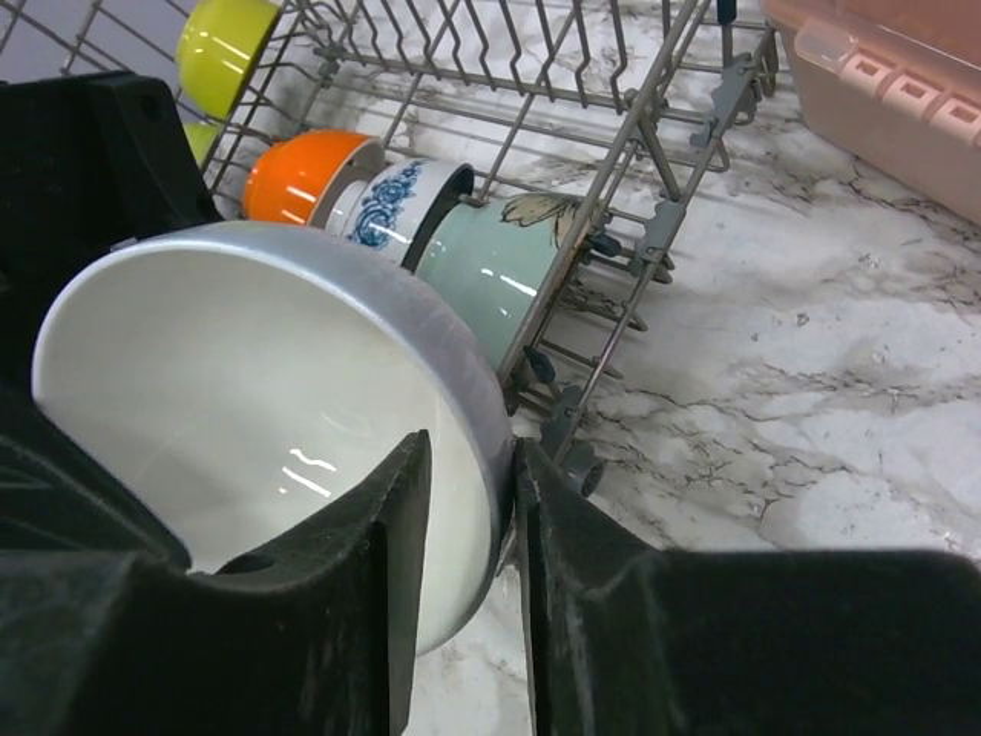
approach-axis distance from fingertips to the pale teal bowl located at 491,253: 12.9 cm
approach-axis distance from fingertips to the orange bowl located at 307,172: 23.5 cm
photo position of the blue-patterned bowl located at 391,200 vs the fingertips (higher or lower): higher
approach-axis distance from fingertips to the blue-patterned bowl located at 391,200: 18.3 cm
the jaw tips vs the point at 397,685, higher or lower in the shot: higher
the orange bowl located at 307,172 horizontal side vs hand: left
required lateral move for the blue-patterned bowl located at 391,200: left
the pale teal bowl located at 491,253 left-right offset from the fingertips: right by 0.5 cm
